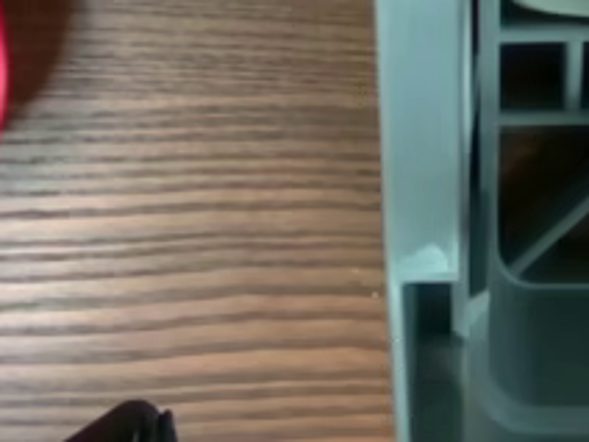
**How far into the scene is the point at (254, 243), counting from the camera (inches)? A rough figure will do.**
The point at (254, 243) has a depth from the camera of 9 in.

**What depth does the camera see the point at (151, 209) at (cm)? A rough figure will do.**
Along the camera's viewing axis, the point at (151, 209) is 24 cm out.

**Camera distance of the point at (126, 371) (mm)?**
The estimated depth of the point at (126, 371) from the camera is 263 mm.

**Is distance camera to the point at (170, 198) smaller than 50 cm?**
Yes

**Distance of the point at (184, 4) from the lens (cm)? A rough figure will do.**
The point at (184, 4) lies at roughly 21 cm from the camera.

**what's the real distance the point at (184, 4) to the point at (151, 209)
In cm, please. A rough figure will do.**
A straight line from the point at (184, 4) to the point at (151, 209) would be 5 cm long.

